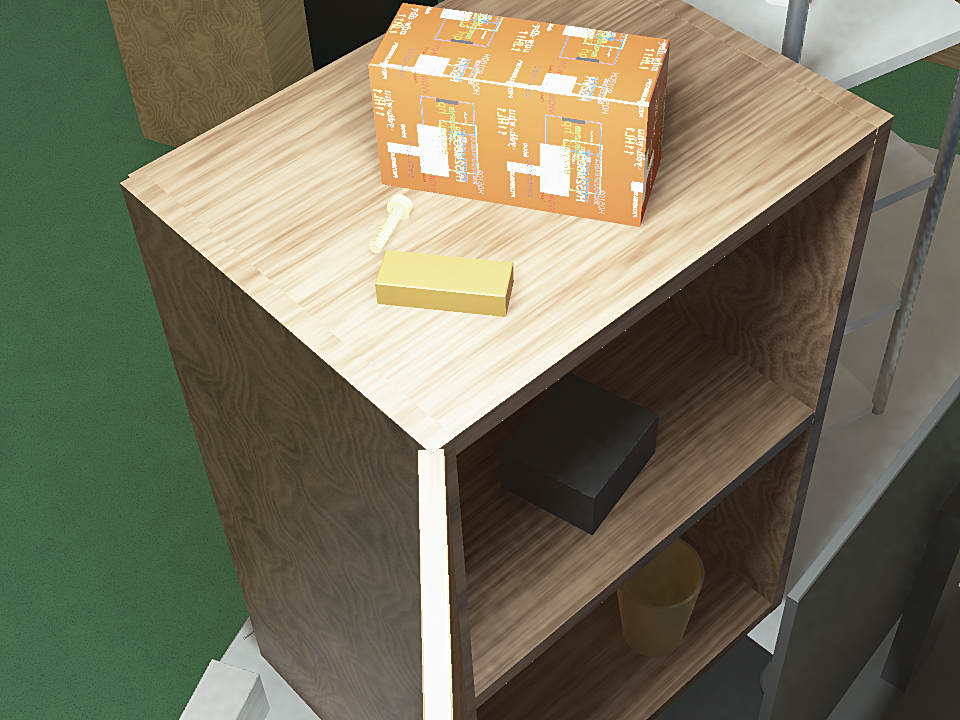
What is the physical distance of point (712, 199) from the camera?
892 millimetres

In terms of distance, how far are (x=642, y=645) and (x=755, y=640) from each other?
0.122m

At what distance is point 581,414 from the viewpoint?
43.19 inches

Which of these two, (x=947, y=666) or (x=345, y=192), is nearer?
(x=345, y=192)

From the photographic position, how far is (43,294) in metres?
2.906

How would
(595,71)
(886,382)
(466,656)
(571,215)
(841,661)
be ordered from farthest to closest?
(886,382), (841,661), (466,656), (571,215), (595,71)

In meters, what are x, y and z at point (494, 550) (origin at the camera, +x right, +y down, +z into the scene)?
(0.011, 0.145, 1.075)

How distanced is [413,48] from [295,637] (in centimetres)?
58.5

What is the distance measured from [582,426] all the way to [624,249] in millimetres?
254

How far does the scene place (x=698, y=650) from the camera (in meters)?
1.343

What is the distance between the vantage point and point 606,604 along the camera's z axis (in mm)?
1380

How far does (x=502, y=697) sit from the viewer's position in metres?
1.318

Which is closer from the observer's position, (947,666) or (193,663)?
(947,666)

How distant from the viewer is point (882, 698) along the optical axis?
131.0 centimetres

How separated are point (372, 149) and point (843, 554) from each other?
1.321 feet

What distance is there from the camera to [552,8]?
1.036 meters

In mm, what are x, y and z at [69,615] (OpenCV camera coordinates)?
(-695, 433, 2393)

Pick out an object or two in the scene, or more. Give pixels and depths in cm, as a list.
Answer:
- box [578,451]: 107.3 cm
- cup [661,588]: 135.3 cm
